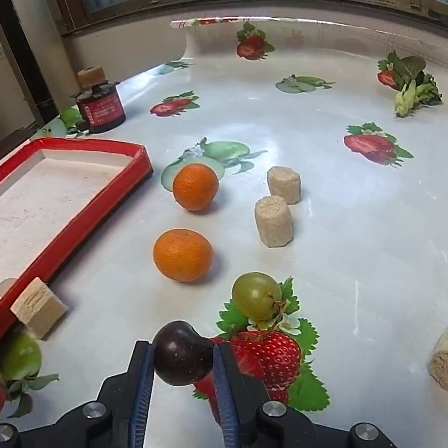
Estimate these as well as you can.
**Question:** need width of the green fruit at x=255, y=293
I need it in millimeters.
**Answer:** Something like 26 mm.

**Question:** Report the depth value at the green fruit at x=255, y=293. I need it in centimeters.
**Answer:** Somewhere near 16.2 cm.

